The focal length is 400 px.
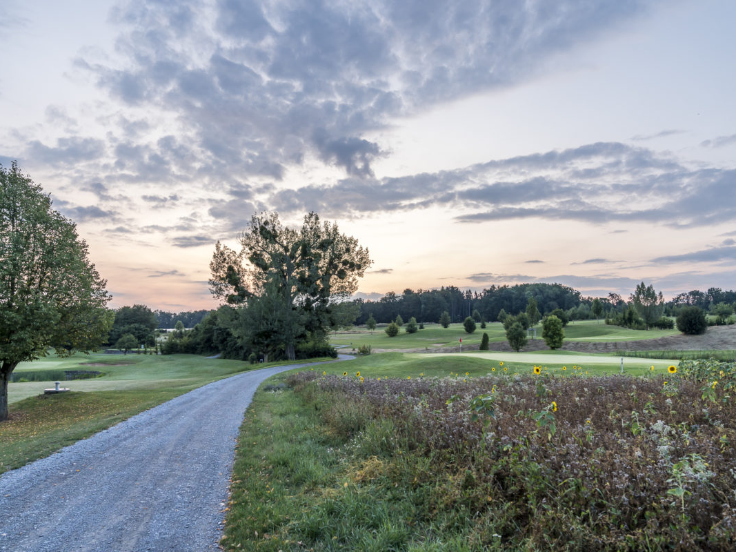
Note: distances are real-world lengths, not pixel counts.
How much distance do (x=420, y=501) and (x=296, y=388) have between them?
12663 mm

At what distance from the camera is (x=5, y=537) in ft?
16.5

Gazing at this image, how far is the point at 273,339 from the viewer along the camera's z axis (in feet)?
133

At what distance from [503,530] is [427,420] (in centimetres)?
257

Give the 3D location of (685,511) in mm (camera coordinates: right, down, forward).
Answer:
(2622, 1948, 3309)

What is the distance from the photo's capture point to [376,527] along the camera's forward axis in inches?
187

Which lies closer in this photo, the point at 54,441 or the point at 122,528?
the point at 122,528

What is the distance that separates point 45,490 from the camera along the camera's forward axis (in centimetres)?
658

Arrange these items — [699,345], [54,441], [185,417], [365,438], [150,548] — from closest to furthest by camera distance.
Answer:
[150,548] → [365,438] → [54,441] → [185,417] → [699,345]

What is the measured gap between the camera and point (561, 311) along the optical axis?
7487 centimetres

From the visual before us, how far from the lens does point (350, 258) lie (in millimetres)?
43759

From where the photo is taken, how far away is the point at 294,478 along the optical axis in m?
6.47

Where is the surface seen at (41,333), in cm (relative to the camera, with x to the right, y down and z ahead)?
(-1357, 241, 1624)

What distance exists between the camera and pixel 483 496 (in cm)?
456

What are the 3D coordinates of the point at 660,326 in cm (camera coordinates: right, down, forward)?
(4695, 823, 6440)

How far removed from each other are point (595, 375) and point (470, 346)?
43463 mm

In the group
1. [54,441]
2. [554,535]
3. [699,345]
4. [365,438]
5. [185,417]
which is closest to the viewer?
[554,535]

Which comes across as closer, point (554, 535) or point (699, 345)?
point (554, 535)

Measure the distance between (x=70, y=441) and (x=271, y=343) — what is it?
32825mm

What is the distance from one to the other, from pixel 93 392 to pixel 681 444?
2614 centimetres

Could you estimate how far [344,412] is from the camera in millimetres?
9114

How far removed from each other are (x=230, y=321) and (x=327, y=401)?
31895mm

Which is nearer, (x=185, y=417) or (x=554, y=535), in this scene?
(x=554, y=535)
